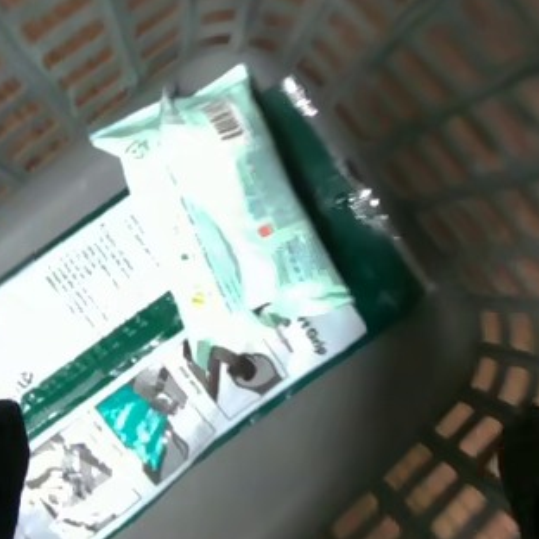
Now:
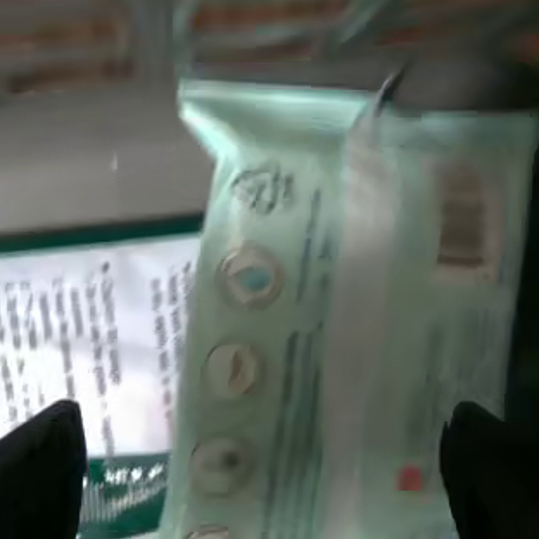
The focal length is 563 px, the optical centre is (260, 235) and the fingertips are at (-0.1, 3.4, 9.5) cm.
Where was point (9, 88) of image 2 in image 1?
[25, 169]
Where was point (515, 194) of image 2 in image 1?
[243, 98]
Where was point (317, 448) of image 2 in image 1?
[217, 235]
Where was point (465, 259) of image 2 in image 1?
[234, 133]
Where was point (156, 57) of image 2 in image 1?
[73, 129]
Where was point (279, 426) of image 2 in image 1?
[196, 236]
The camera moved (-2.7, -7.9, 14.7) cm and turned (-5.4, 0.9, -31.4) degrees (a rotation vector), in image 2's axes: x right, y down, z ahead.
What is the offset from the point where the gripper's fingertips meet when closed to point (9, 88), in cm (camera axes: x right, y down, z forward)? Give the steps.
In image 1: (25, 169)
Lens distortion: small
With the camera's turn undone = (25, 169) rotated by (5.4, -0.9, 31.4) degrees = (94, -3)
Disparity in y = -3 - 88 = -91 px
Pixels from centre = -3 - 235 = -238 px
Depth = (focal length * move down - pixels from centre * move ahead) / disparity = (563 * (-7.9) - (-238) * 14.7) / (-91) = (-4447.7 - (-3498.6)) / (-91) = -949.1 / (-91) = 10.4 cm
Right of the camera = (x - centre x) * depth / focal length = (9 - 260) * 10.4 / 563 = -4.6 cm
Down from the camera = (y - centre y) * depth / focal length = (88 - 235) * 10.4 / 563 = -2.7 cm
From the fingertips = (right, down, depth) - fingertips = (-4.6, -2.7, 10.4) - (-0.1, 3.4, 9.5) = (-4.5, -6.1, 0.9) cm
Between the fingers? no
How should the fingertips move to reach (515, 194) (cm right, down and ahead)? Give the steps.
In image 1: (243, 98)
Lens distortion: small
With the camera's turn undone = (243, 98) rotated by (5.4, -0.9, 31.4) degrees = (324, 52)
Disparity in x = 324 - 515 = -191 px
Pixels from centre = 324 - 260 = 64 px
Depth = (focal length * move right - pixels from centre * move ahead) / disparity = (563 * (-2.7) - 64 * 14.7) / (-191) = (-1520.1 - 940.8) / (-191) = -2460.9 / (-191) = 12.9 cm
Right of the camera = (x - centre x) * depth / focal length = (515 - 260) * 12.9 / 563 = 5.8 cm
Down from the camera = (y - centre y) * depth / focal length = (194 - 235) * 12.9 / 563 = -0.9 cm
From the fingertips = (right, down, depth) - fingertips = (5.8, -0.9, 12.9) - (-0.1, 3.4, 9.5) = (5.9, -4.3, 3.4) cm
Between the fingers? no
